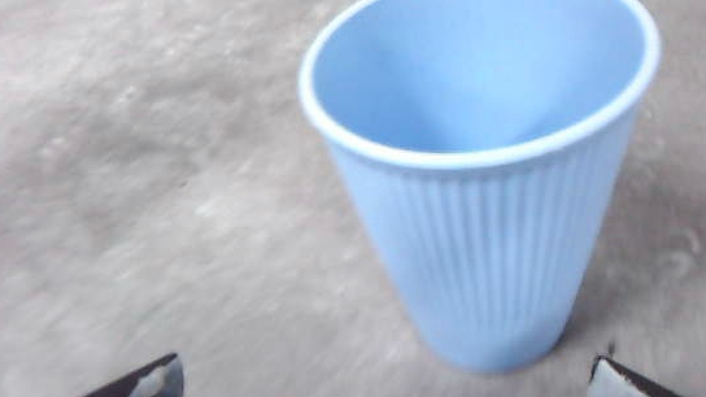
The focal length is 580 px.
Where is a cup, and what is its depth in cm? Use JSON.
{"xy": [473, 95], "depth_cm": 18.3}
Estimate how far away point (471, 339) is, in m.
0.179
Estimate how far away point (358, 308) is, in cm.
22.9
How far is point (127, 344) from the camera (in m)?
0.235
